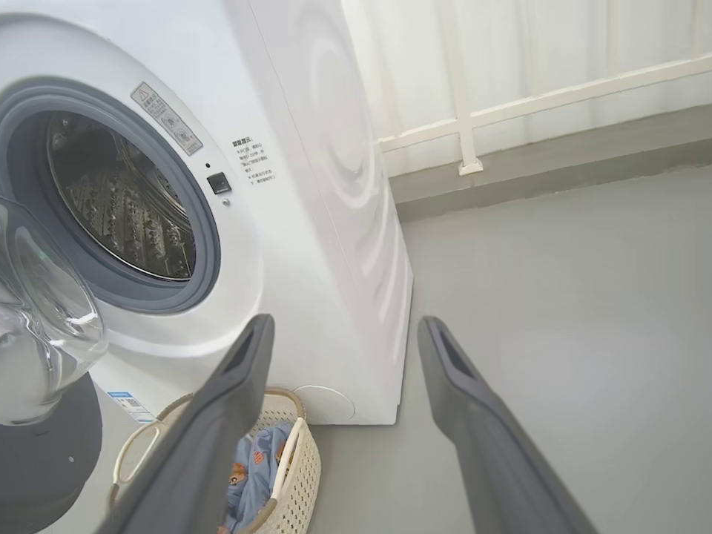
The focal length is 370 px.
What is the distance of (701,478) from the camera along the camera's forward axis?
0.426 metres

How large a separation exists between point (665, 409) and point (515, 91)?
953 millimetres

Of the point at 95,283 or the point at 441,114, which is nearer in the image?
the point at 95,283

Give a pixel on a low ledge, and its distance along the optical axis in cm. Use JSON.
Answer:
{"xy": [602, 162], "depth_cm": 104.3}

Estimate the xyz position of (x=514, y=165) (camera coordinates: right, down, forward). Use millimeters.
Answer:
(485, -311, 1179)

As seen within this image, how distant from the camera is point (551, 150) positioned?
1183 millimetres

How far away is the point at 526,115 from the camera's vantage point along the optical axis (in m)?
1.235

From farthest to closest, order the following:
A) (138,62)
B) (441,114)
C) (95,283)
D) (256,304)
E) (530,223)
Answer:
(441,114) > (530,223) > (95,283) > (256,304) > (138,62)

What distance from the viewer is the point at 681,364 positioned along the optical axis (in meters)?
0.557

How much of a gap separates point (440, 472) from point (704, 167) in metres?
1.053

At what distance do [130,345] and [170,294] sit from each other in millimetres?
146

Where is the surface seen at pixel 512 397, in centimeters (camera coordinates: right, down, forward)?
(25.5, 21.3, 59.7)

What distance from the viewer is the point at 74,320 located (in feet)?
1.297

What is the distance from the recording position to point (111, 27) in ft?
1.079

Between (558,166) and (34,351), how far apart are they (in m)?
1.222

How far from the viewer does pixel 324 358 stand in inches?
20.43

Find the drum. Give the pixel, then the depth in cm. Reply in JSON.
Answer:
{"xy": [120, 201], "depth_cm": 76.9}

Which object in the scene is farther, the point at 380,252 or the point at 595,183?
the point at 595,183

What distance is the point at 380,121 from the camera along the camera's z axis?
123.6cm

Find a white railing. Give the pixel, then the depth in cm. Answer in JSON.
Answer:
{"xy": [530, 102], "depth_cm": 112.8}
